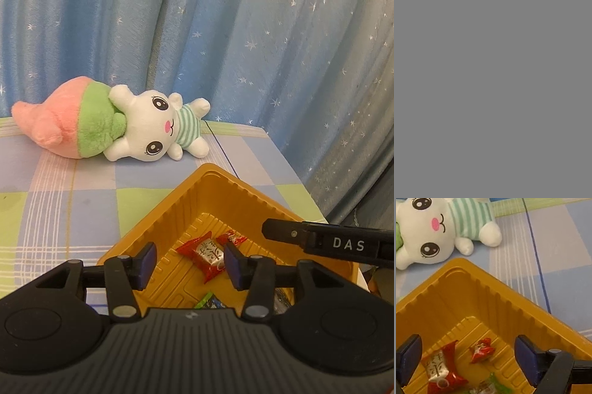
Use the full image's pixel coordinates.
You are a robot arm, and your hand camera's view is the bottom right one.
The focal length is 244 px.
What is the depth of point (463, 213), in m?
0.368
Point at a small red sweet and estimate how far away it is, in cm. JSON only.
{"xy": [482, 350], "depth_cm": 23.9}
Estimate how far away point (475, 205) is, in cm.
37.2
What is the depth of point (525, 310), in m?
0.204
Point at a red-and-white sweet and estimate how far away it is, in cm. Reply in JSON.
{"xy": [441, 369], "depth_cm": 22.8}
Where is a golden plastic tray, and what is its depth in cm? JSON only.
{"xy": [435, 297], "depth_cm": 27.7}
